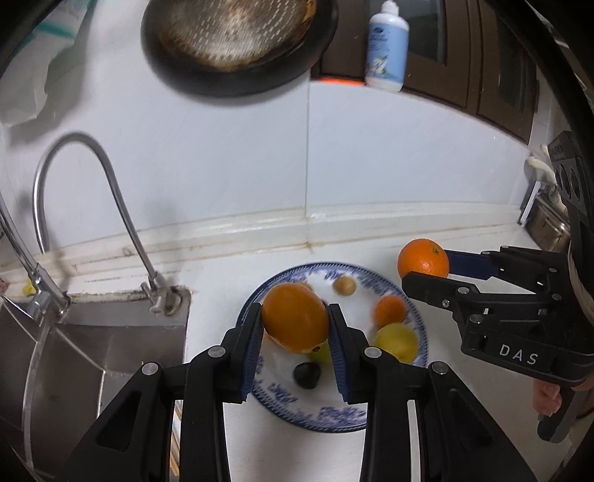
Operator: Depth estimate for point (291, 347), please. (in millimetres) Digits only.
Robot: 106
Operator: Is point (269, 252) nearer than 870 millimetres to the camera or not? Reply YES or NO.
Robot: YES
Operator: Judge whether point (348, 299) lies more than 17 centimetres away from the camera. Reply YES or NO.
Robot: YES
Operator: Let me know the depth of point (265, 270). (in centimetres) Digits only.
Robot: 32.8
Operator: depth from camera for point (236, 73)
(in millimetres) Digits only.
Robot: 177
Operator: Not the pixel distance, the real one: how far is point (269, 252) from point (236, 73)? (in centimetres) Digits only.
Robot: 25.9
